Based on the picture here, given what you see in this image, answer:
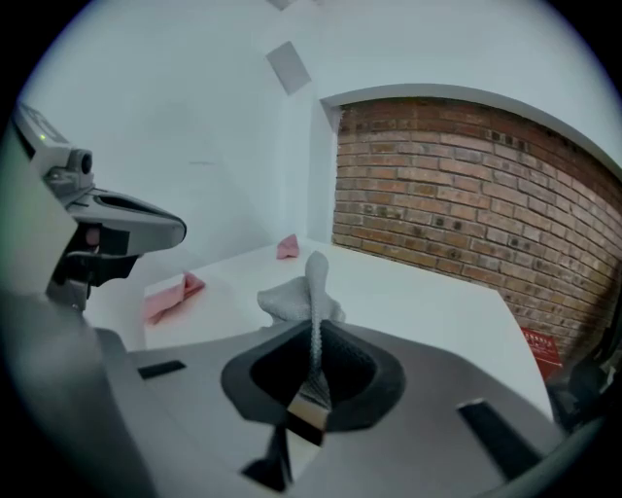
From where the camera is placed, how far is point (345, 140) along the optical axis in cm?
63.3

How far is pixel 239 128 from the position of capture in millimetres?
421

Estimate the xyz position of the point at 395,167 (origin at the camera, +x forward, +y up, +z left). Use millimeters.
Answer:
(547, 353, -351)

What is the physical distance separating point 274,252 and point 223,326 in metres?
0.329

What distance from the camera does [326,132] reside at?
597mm

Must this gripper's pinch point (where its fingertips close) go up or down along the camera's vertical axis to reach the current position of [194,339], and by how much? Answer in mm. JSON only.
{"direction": "down", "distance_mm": 85}

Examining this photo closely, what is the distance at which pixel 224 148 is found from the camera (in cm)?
40.6

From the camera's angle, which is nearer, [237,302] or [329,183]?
[237,302]

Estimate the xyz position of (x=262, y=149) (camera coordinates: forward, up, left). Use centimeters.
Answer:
(52.7, 41.6, 21.9)

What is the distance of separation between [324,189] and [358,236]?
0.295 m

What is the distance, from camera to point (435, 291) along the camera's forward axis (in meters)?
0.299

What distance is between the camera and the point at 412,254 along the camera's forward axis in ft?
1.943

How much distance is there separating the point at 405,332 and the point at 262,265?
1.241 feet

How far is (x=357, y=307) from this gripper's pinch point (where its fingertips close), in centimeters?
18.7

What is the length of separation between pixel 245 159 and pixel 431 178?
74.8cm

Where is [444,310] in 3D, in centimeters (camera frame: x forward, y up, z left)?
(23.3, -13.2, -27.3)

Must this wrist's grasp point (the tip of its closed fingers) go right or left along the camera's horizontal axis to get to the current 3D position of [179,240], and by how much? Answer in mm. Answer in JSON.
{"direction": "left", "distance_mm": 116}

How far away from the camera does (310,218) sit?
26.03 inches

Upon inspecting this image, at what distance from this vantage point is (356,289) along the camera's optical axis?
31.9 cm

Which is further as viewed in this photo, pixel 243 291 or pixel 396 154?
pixel 396 154

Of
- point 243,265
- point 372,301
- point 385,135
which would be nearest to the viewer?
point 372,301

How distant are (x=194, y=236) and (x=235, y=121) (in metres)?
0.444

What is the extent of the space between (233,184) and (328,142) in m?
0.492

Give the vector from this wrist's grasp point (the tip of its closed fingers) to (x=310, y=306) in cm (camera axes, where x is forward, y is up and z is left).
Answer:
(0.7, 0.5, -0.3)

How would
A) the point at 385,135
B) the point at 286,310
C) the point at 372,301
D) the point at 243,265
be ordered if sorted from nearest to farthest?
the point at 286,310, the point at 372,301, the point at 243,265, the point at 385,135

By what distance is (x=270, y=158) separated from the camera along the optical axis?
56.9 centimetres

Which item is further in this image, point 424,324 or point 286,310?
point 424,324
